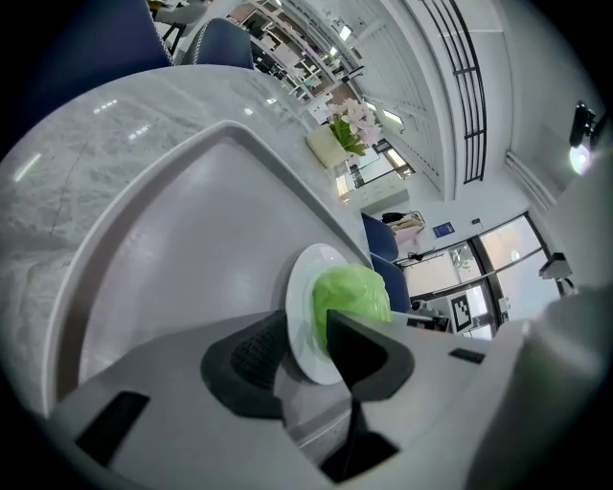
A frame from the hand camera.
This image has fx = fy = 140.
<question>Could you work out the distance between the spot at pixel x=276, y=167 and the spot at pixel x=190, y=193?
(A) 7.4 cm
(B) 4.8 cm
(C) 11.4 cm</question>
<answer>C</answer>
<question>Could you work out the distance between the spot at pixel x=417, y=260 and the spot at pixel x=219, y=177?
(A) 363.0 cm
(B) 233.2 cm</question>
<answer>A</answer>
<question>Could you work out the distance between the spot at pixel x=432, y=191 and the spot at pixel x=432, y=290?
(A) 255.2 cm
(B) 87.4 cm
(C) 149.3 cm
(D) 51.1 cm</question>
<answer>A</answer>
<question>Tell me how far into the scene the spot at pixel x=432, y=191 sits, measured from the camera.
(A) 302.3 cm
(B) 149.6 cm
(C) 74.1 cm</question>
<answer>A</answer>
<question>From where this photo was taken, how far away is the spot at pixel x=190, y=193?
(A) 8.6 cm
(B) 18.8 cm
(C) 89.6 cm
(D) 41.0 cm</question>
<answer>A</answer>
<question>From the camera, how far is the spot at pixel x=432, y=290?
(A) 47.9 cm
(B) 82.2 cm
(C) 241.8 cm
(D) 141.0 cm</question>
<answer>C</answer>
